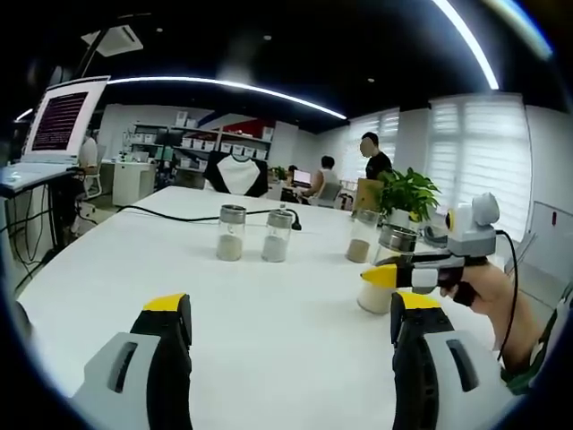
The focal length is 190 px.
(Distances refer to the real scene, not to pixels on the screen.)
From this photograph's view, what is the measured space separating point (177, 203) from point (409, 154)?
296.0 cm

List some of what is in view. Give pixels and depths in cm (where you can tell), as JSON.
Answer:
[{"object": "black cable", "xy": [182, 219]}, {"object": "potted plant", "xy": [409, 192], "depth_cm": 81.9}, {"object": "laptop", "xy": [60, 121]}]

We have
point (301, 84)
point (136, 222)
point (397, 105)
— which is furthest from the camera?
point (301, 84)

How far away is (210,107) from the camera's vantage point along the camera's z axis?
4.055 meters

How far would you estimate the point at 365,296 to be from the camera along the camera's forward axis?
22.9cm

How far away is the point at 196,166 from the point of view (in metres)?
4.246

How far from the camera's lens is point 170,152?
2.935 meters

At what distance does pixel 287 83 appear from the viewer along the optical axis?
10.011 feet

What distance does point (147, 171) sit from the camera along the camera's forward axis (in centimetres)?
266.1

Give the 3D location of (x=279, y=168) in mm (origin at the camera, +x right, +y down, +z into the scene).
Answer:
(-229, -786, 3256)

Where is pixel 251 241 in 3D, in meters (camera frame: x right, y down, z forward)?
(-0.093, 0.062, 0.412)

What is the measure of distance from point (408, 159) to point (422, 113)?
809 millimetres

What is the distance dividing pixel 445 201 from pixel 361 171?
73.84 inches

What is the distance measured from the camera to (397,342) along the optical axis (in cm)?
6.9

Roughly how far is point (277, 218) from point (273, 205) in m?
0.664

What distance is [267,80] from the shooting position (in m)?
2.987

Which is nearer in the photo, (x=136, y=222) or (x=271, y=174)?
(x=136, y=222)

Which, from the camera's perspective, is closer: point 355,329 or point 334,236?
point 355,329
